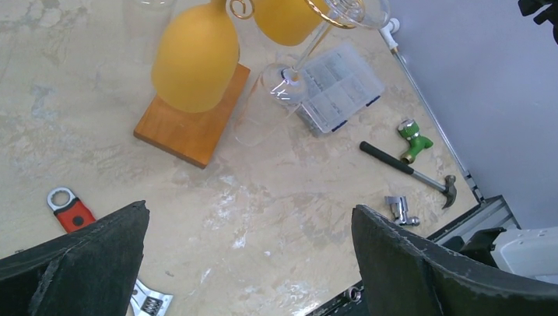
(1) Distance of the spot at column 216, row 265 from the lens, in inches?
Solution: Roughly 19.2 inches.
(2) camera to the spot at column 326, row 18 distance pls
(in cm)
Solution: The spot at column 326, row 18 sits about 25.6 centimeters away.
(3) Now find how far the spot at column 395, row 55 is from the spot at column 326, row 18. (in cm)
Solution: It comes to 69.8 centimeters.
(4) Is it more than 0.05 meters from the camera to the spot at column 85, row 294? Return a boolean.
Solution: True
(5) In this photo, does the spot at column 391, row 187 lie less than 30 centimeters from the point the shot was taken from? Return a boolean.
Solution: False
